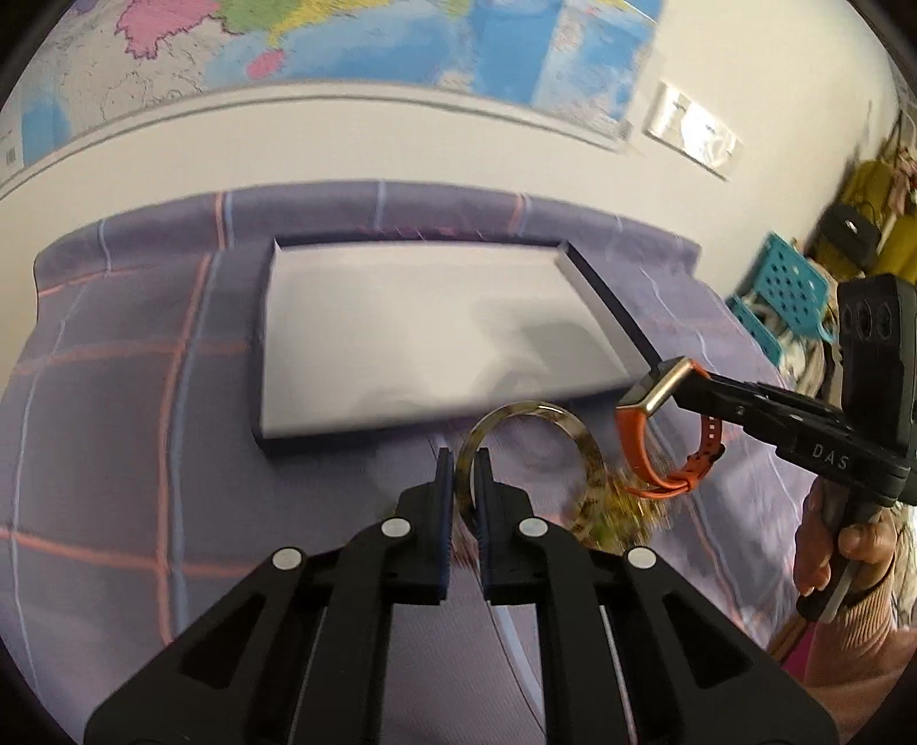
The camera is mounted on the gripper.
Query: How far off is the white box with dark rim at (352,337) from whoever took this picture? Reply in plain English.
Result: About 237 mm.
